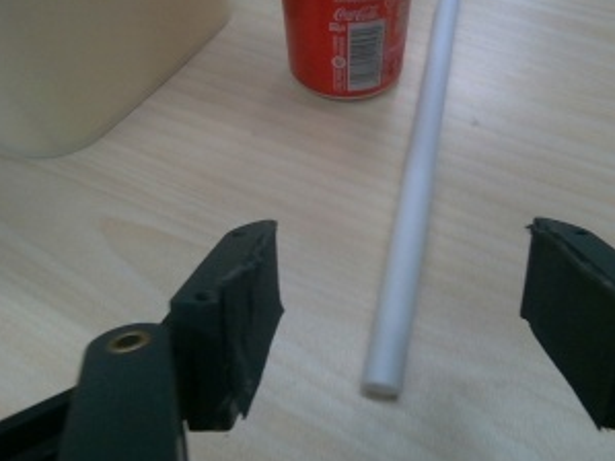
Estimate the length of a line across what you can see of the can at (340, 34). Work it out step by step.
True size: about 5.2 cm
Opposite edges: (286, 34), (406, 34)
Size in the image = 406 - 286 = 120 px
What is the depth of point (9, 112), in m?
0.17
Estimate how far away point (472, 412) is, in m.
0.14
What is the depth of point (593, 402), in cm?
7.6
